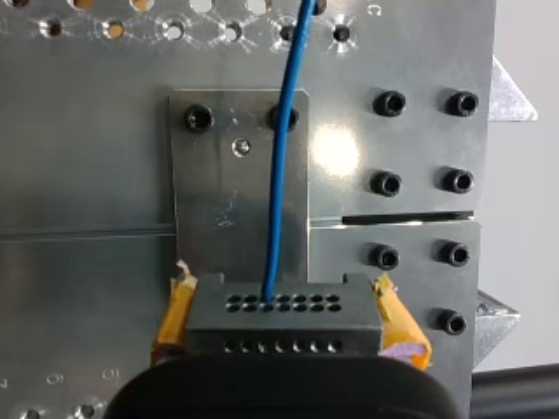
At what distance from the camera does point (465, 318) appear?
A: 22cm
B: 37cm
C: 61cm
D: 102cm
A
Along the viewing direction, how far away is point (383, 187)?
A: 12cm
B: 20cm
B
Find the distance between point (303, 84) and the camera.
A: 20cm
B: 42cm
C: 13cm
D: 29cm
A
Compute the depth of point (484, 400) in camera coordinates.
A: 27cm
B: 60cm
A
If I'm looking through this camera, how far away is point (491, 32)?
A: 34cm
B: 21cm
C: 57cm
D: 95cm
B
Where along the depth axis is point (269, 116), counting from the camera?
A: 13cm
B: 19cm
B
